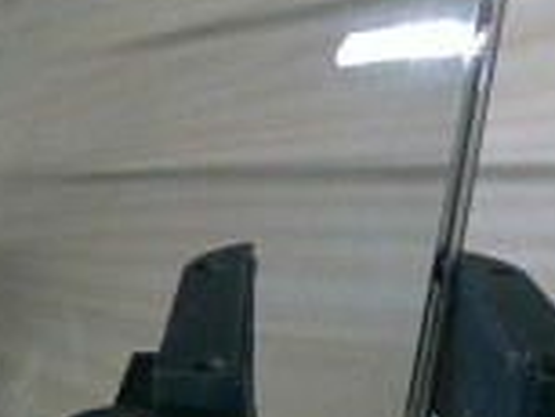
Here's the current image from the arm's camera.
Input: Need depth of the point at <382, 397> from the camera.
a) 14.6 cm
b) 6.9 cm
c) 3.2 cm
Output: a)
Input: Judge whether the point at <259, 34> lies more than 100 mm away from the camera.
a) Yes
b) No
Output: a)
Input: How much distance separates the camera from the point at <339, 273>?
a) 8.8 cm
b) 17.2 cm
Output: b)
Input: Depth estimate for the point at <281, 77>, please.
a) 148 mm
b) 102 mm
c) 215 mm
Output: c)
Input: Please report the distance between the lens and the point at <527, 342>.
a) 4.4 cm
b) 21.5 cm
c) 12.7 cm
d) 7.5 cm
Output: d)
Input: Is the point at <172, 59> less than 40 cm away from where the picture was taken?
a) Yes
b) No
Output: a)
